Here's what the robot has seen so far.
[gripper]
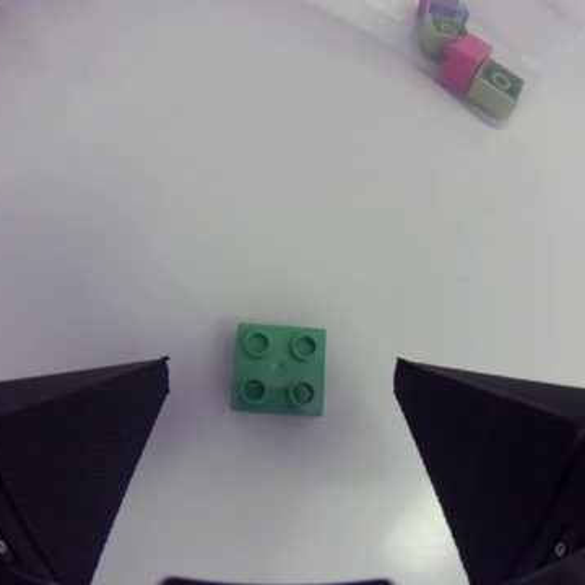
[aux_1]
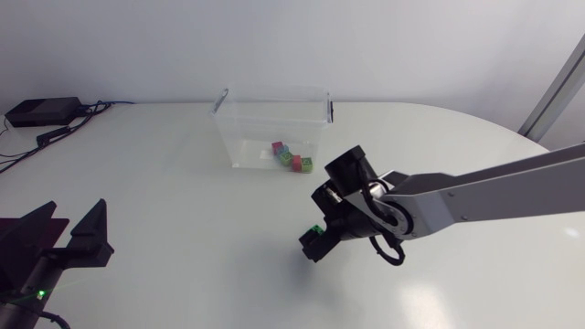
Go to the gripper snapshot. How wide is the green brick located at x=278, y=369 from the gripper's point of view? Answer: Around 3.1 cm across.
